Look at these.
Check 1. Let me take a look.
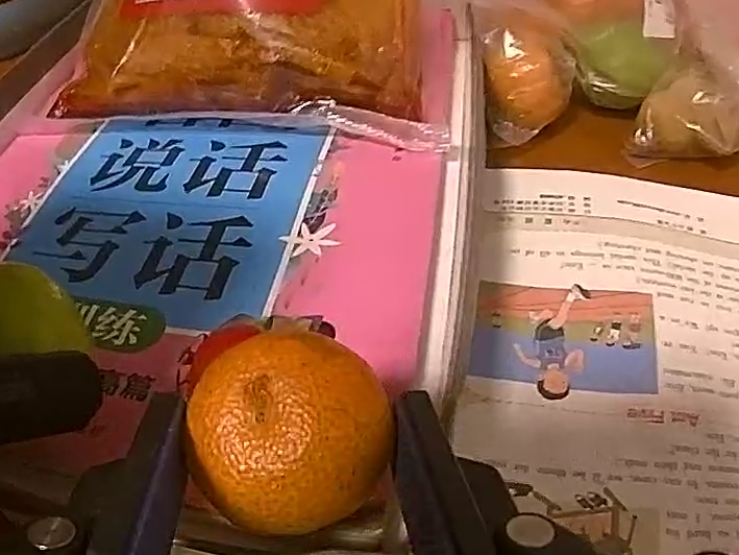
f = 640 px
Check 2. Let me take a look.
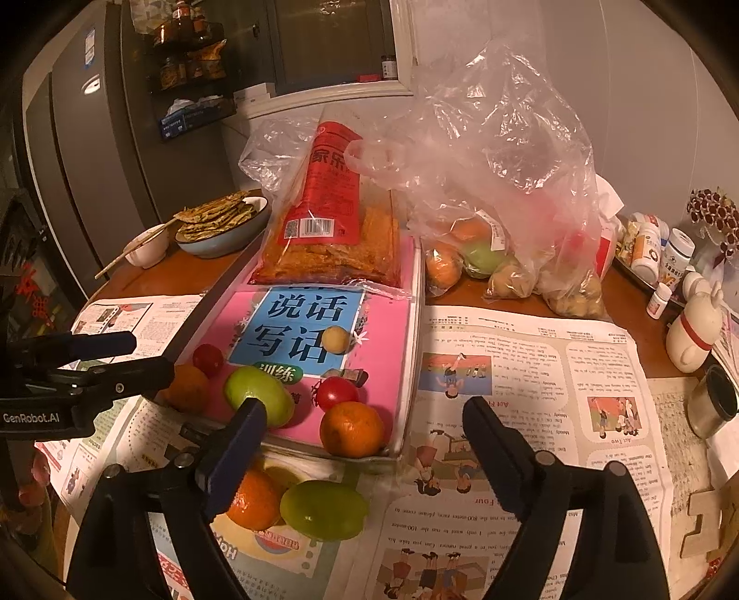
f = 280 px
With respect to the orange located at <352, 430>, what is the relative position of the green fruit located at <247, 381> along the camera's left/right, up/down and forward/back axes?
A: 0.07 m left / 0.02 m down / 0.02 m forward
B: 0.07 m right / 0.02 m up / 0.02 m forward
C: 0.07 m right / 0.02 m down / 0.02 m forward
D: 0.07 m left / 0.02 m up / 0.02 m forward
D
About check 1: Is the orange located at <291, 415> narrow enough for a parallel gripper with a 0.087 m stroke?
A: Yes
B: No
A
